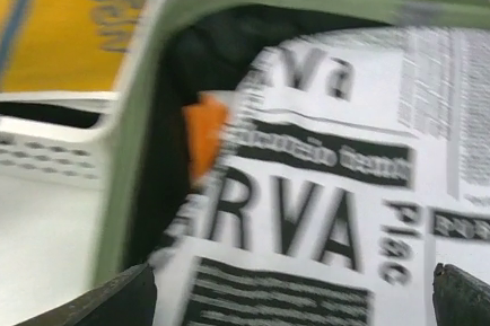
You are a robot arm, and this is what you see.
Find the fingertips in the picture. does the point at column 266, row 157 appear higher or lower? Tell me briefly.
In the picture, the point at column 266, row 157 appears higher than the fingertips.

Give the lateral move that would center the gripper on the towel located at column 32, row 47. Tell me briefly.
7.5 inches to the left or so.

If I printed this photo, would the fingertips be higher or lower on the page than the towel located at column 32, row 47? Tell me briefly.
The fingertips are lower in the photo.

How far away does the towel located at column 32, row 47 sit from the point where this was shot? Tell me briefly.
Roughly 13.9 inches.

